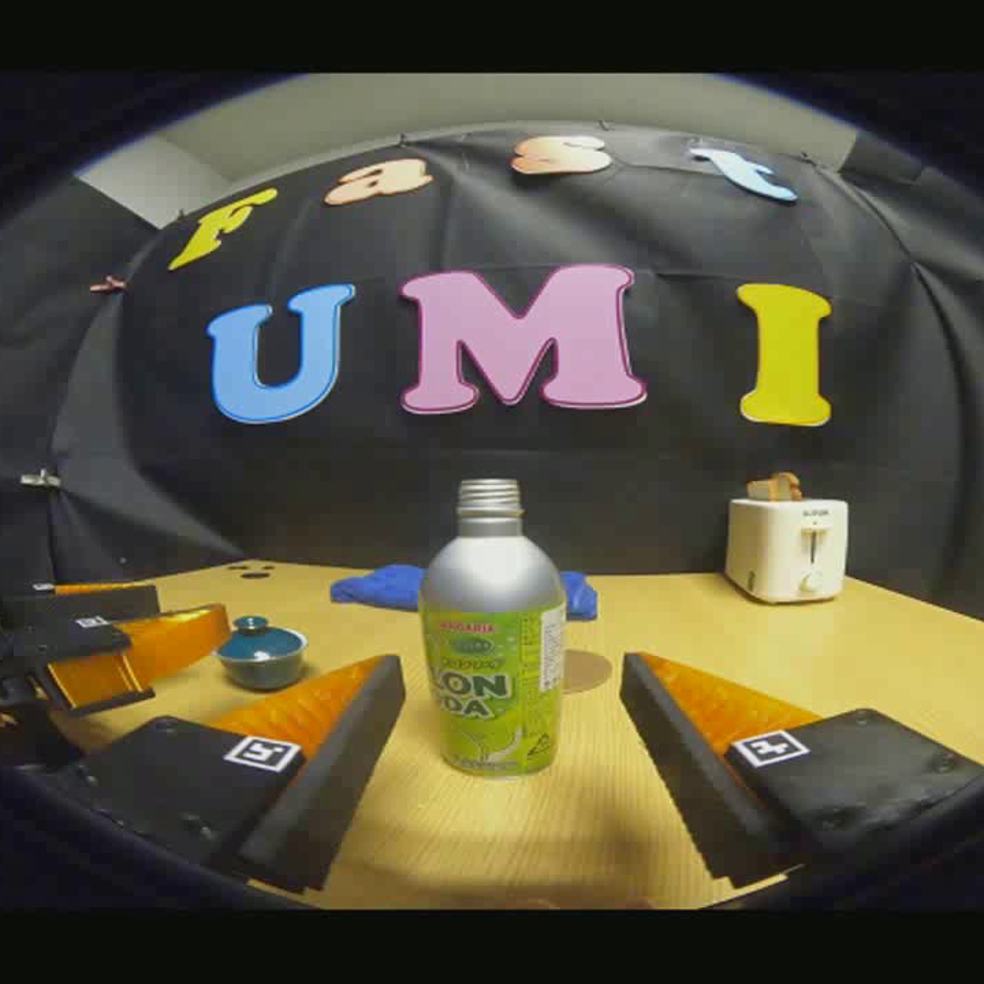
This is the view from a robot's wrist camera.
(1) To pick up the bottle, how wide is it across? Spell it out.
Solution: six centimetres
(2) the teacup or the coaster nearer to camera
Solution: the teacup
